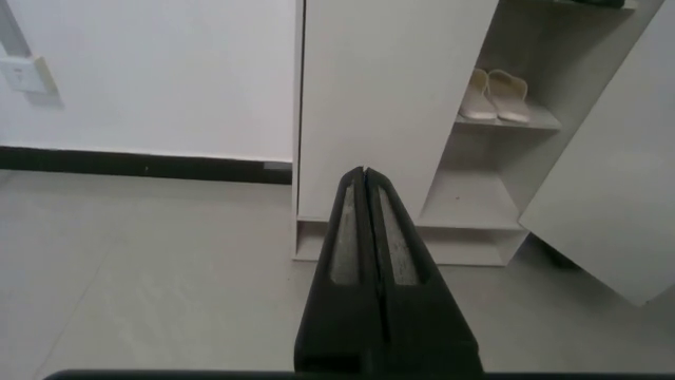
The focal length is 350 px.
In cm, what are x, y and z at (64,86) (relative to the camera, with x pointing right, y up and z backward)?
(-60.2, 24.3, -76.4)

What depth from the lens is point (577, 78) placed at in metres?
0.618

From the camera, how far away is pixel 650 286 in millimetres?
589

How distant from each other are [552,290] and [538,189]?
11.21 inches

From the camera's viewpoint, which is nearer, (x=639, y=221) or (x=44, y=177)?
(x=639, y=221)

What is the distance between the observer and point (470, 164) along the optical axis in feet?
2.862

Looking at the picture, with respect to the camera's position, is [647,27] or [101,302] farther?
[101,302]

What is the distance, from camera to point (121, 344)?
61.6 cm

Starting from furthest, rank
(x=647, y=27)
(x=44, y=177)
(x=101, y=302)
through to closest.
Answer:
1. (x=44, y=177)
2. (x=101, y=302)
3. (x=647, y=27)

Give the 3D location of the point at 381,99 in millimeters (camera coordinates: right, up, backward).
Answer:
(69, 141, -510)

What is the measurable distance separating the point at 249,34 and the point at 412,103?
39.8 centimetres

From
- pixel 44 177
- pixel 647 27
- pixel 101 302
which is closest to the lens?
pixel 647 27

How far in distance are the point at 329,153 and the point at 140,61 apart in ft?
1.619

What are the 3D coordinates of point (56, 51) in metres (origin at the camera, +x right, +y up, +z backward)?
(-0.582, 0.301, -0.717)

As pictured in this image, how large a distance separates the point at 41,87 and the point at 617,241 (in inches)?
46.49

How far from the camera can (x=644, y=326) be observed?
0.757 meters

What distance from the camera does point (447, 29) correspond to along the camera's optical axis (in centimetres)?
45.3

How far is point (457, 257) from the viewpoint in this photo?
810 millimetres

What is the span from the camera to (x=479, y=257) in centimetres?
82.8

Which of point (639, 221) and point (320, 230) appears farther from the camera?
point (320, 230)

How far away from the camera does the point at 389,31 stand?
44.7 centimetres

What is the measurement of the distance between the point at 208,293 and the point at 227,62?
488 millimetres

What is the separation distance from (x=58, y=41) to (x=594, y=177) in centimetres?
106.6
